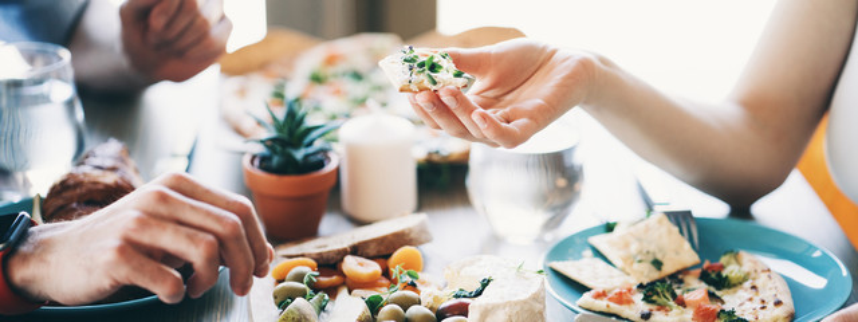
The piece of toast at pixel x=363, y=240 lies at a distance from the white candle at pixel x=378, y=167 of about 11 centimeters.
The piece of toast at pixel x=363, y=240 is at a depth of 92 centimeters.
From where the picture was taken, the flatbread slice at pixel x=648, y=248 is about 91 centimeters away.
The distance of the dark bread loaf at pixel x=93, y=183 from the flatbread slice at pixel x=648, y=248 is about 45 centimeters.
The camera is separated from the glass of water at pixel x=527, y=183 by 95 centimeters.
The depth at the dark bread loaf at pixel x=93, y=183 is 91 centimeters.
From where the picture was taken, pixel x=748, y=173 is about 103 centimeters away.
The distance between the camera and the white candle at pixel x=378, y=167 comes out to 102 centimeters.
